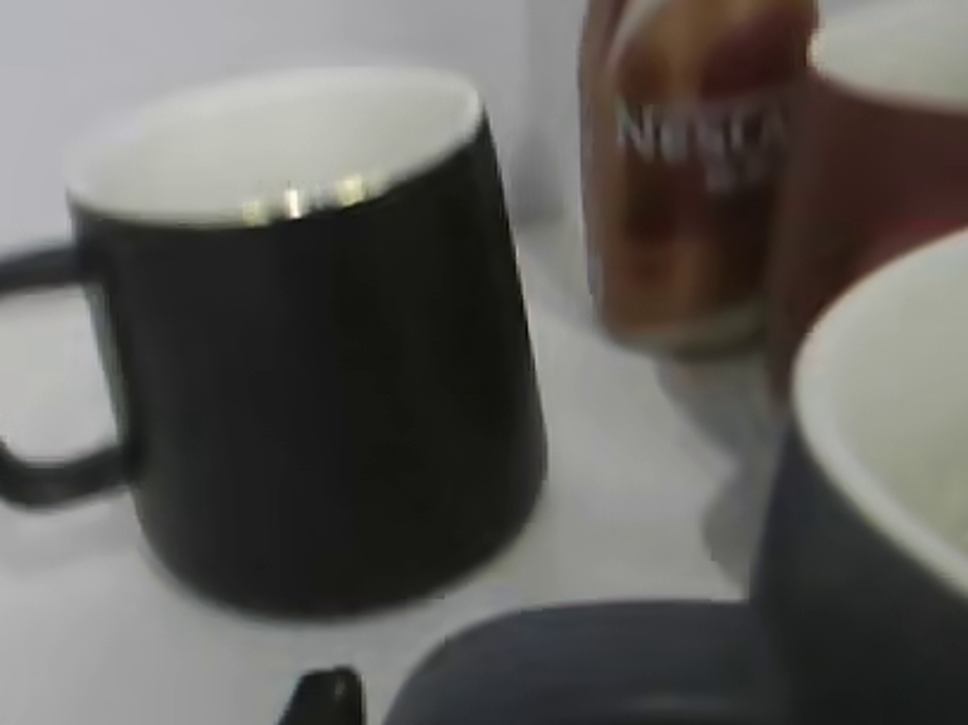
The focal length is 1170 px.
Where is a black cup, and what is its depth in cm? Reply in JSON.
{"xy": [291, 253], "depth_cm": 19.2}
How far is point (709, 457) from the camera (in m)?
0.256
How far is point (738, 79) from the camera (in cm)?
26.2
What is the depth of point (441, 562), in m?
0.226
